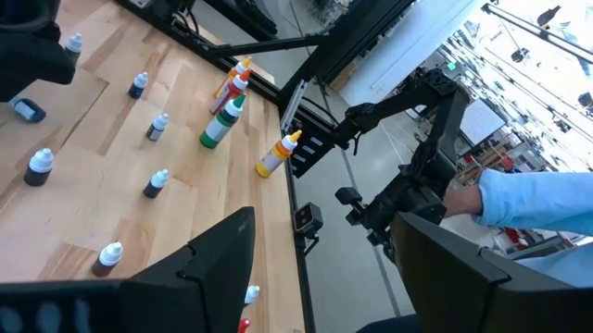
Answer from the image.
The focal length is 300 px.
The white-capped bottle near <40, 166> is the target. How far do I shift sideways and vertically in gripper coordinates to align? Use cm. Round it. Left by 26 centimeters, down by 4 centimeters
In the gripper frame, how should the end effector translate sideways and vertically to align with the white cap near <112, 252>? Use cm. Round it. Left by 19 centimeters, down by 11 centimeters
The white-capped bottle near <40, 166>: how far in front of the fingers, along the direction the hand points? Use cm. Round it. 18 centimeters
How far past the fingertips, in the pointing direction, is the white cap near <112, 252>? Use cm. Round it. 14 centimeters
